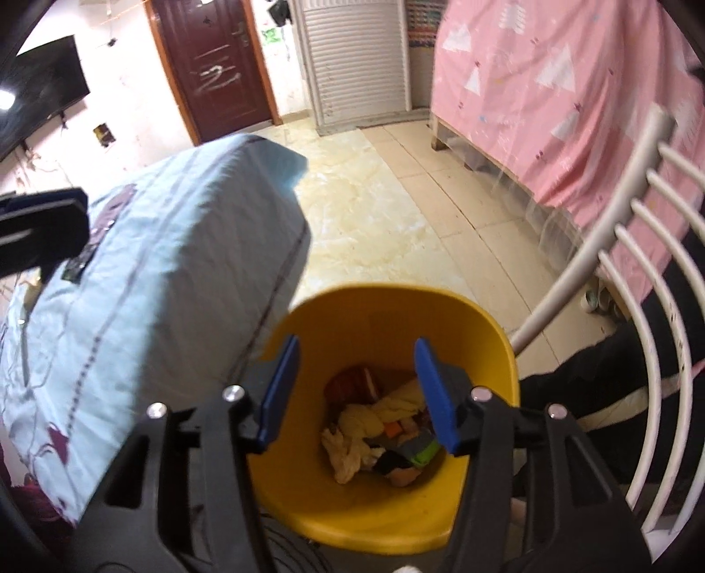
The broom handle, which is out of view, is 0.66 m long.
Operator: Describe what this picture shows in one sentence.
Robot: A gripper with blue-tipped fingers is held over a yellow bin with assorted items inside, in a tiled room with a blue cloth on the left, a pink cloth on the right and a dark red door at the back.
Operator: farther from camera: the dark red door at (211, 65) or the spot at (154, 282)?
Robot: the dark red door
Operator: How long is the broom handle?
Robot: The broom handle is 0.66 m long.
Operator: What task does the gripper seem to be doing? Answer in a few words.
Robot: Handling items in a bin
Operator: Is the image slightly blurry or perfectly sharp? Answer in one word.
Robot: Blurry
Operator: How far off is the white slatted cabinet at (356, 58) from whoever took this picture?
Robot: 56.6 inches
